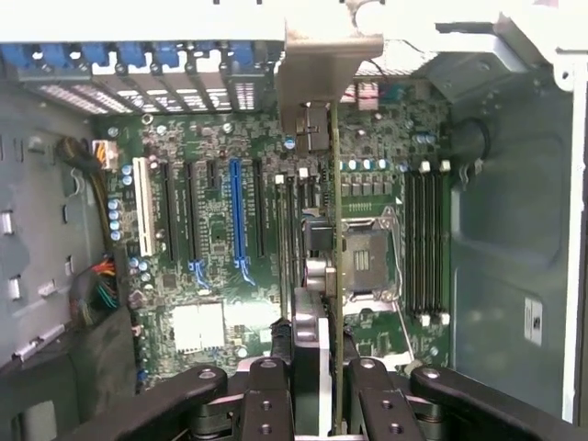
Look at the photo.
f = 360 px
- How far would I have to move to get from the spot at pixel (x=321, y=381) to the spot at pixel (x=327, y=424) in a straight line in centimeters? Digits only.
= 1.4
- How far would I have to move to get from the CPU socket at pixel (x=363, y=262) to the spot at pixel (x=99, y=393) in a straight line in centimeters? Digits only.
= 23.9
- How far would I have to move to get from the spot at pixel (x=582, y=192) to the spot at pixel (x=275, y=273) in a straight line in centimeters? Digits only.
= 23.7
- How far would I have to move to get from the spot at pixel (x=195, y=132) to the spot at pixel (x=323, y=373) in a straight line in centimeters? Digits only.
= 26.7
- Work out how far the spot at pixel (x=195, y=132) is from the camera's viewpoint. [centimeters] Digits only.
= 32.4
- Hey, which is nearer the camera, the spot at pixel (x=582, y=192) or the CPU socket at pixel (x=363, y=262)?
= spot at pixel (x=582, y=192)
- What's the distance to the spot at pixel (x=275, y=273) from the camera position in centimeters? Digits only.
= 34.2
